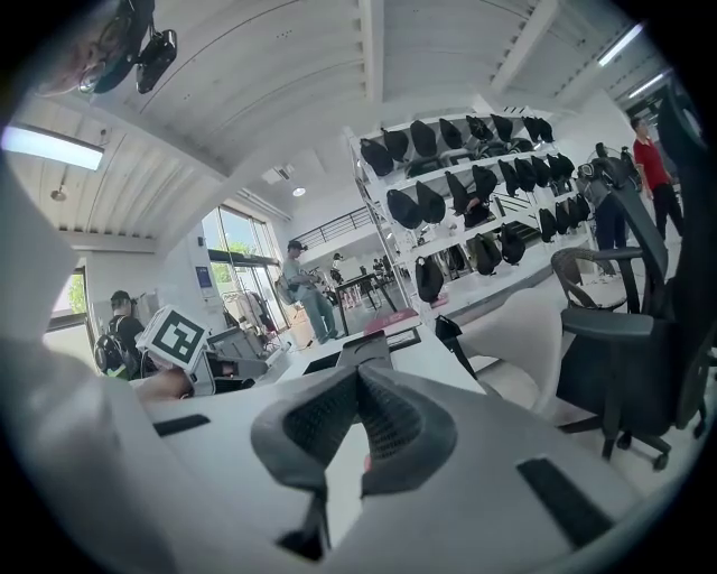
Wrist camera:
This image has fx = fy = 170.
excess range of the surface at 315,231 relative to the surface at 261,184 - 1.34m
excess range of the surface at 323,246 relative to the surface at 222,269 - 2.31m
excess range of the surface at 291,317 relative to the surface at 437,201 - 4.30m
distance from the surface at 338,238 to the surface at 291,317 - 3.07m
